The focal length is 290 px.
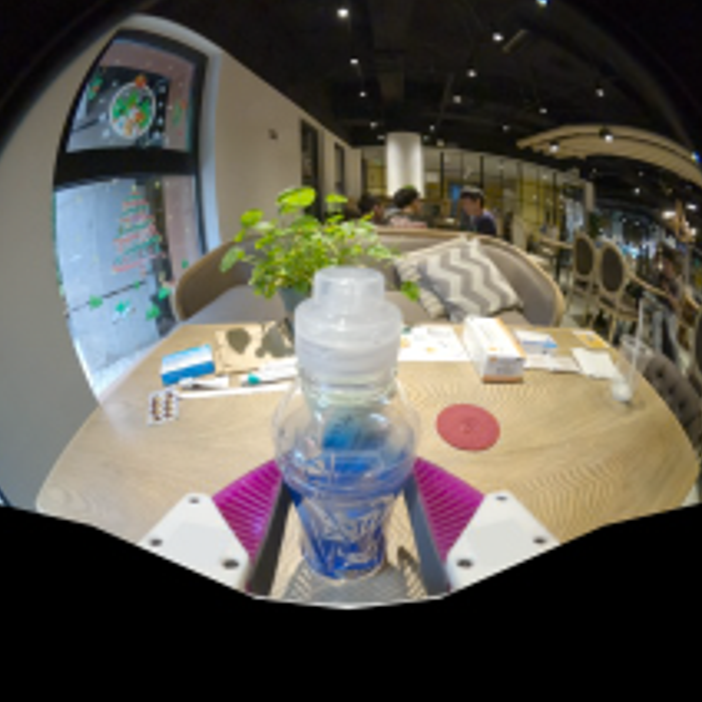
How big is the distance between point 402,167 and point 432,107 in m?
1.36

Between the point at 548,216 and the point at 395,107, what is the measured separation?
153.15 inches

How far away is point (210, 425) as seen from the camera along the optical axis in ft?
1.18

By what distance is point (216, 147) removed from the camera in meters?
1.44

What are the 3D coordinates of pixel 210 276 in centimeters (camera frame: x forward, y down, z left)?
(137.2, -39.3, 74.7)

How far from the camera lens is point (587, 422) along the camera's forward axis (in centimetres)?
32.7

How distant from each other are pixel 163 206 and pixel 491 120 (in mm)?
5314

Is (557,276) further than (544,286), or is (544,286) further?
(557,276)

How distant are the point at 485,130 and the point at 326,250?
20.329ft

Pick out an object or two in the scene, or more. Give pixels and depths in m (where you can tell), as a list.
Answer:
- round light wooden table (567,458): 0.277 m
- small flat red disc (468,425): 0.359 m
- leafy green plant (299,243): 0.487 m
- pale cap (349,336)

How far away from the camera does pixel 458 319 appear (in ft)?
4.07

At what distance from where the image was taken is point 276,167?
246.8 cm

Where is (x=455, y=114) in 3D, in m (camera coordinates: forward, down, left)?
(3.458, -4.113, -1.832)

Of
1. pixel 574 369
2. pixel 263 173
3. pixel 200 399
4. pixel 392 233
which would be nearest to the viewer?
pixel 200 399

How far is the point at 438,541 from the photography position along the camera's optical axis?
0.247ft

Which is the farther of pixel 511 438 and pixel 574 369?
pixel 574 369

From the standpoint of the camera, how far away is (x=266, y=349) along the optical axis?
525 millimetres

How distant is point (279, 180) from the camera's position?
260.7cm
